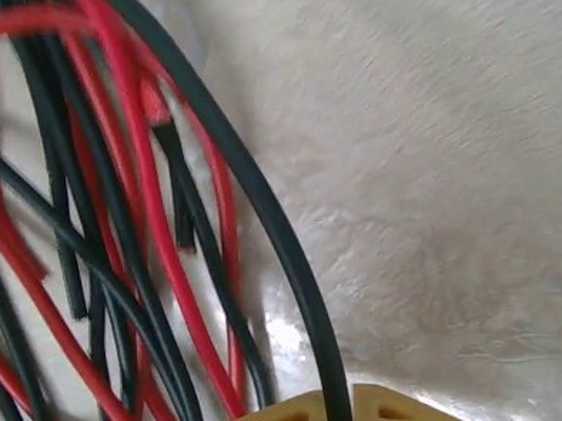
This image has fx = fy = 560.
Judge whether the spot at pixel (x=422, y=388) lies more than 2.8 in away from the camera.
yes

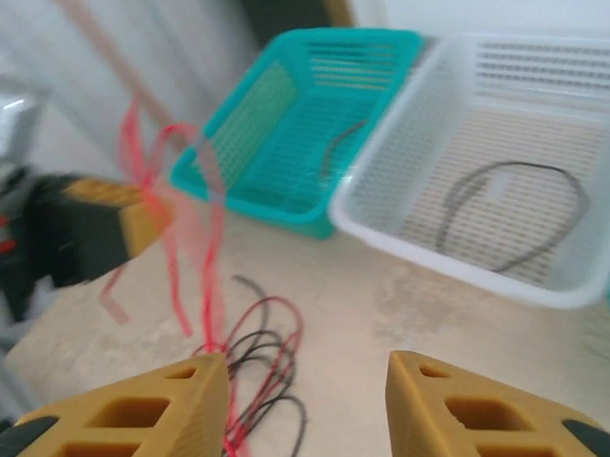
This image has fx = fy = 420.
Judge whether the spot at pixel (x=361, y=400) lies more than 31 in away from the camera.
no

